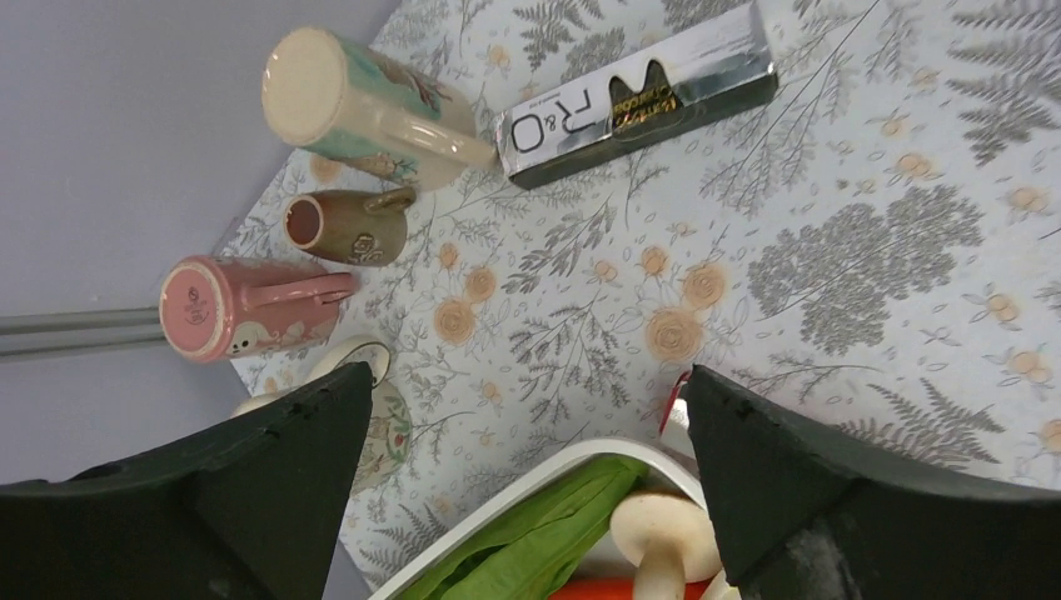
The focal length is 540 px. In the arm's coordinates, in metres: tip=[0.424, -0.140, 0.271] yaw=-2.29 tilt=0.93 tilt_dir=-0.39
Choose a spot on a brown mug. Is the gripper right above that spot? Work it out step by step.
Brown mug: at (344, 224)
Going straight down, the gripper lands at: (674, 329)
Offset right in the picture ≈ -0.238 m
Offset up in the picture ≈ 0.079 m
Picture right, in the arm's axes = (cos(yaw), sin(yaw)) = (cos(-2.29), sin(-2.29)) = (-0.659, -0.752)
Picture up, in the arm's axes = (-sin(yaw), cos(yaw)) = (0.752, -0.659)
Move = offset right · picture right + offset up · picture up = -0.238 · (-0.659, -0.752) + 0.079 · (0.752, -0.659) = (0.216, 0.127) m
New position = tip + move = (0.424, -0.140) + (0.216, 0.127) = (0.640, -0.013) m
Distance to move = √(0.216² + 0.127²) = 0.251 m
Lined up (within 0.02 m)? 0.251 ≥ 0.02, so no
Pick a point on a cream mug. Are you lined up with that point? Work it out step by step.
Cream mug: at (355, 109)
Going straight down, the gripper lands at: (674, 329)
Offset right in the picture ≈ -0.172 m
Offset up in the picture ≈ 0.139 m
Picture right, in the arm's axes = (cos(yaw), sin(yaw)) = (cos(-2.29), sin(-2.29)) = (-0.659, -0.752)
Picture up, in the arm's axes = (-sin(yaw), cos(yaw)) = (0.752, -0.659)
Move = offset right · picture right + offset up · picture up = -0.172 · (-0.659, -0.752) + 0.139 · (0.752, -0.659) = (0.218, 0.038) m
New position = tip + move = (0.424, -0.140) + (0.218, 0.038) = (0.642, -0.102) m
Distance to move = √(0.218² + 0.038²) = 0.221 m
Lined up (within 0.02 m)? 0.221 ≥ 0.02, so no
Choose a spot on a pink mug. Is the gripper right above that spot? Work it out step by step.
Pink mug: at (244, 306)
Going straight down, the gripper lands at: (674, 329)
Offset right in the picture ≈ -0.310 m
Offset up in the picture ≈ 0.016 m
Picture right, in the arm's axes = (cos(yaw), sin(yaw)) = (cos(-2.29), sin(-2.29)) = (-0.659, -0.752)
Picture up, in the arm's axes = (-sin(yaw), cos(yaw)) = (0.752, -0.659)
Move = offset right · picture right + offset up · picture up = -0.310 · (-0.659, -0.752) + 0.016 · (0.752, -0.659) = (0.216, 0.223) m
New position = tip + move = (0.424, -0.140) + (0.216, 0.223) = (0.640, 0.083) m
Distance to move = √(0.216² + 0.223²) = 0.310 m
Lined up (within 0.02 m)? 0.310 ≥ 0.02, so no
